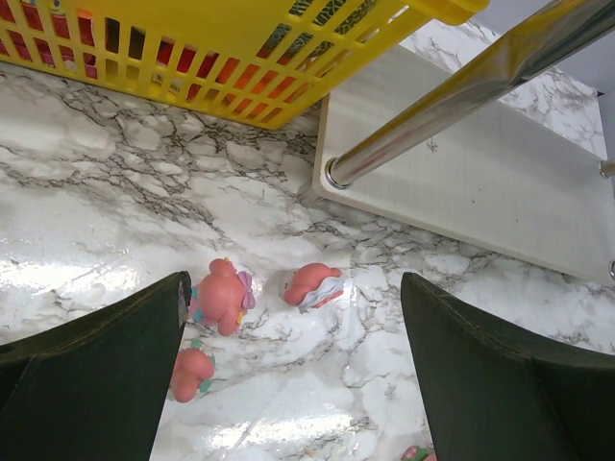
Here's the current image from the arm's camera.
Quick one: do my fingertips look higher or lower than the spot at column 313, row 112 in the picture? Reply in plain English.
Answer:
The fingertips are lower in the picture.
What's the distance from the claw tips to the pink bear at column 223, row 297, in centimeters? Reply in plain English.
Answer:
About 14.9 cm straight-line.
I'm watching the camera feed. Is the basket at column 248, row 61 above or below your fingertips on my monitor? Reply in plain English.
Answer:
The basket at column 248, row 61 appears above the fingertips in the picture.
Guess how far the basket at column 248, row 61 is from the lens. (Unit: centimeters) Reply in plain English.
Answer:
About 26.7 cm.
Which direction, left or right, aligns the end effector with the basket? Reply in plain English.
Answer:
Confirmed: left.
